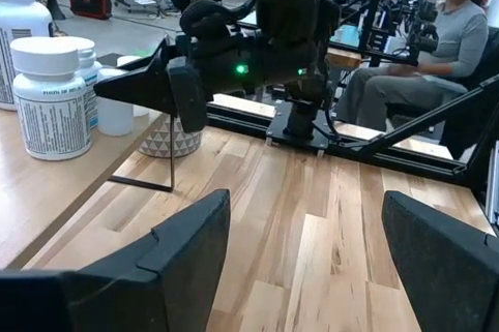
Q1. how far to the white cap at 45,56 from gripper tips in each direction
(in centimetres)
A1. Left by 18.9 cm, up by 3.6 cm, forward by 16.1 cm.

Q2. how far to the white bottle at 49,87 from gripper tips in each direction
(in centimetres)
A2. Left by 19.2 cm, up by 1.2 cm, forward by 16.2 cm.

